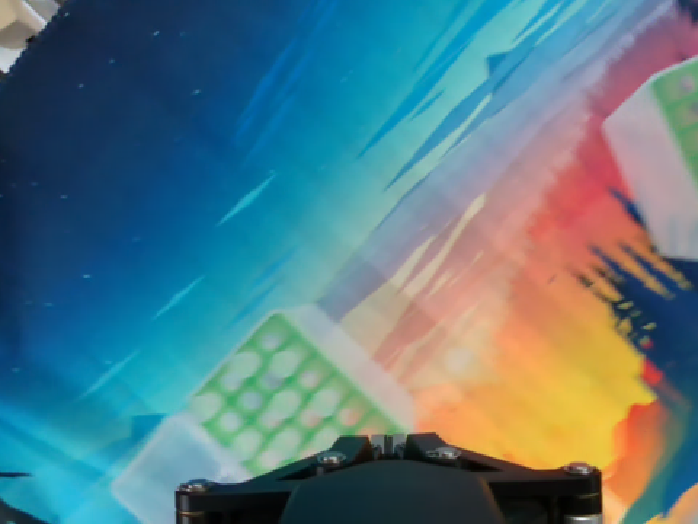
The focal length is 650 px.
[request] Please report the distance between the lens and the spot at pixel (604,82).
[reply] approx. 51.8 centimeters
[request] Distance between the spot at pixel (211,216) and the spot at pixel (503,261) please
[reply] approx. 24.4 centimeters
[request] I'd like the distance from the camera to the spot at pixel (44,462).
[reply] approx. 56.9 centimeters
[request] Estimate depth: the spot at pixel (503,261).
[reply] approx. 52.9 centimeters
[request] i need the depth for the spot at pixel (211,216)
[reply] approx. 55.5 centimeters
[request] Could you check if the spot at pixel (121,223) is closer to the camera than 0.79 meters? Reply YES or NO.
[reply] YES
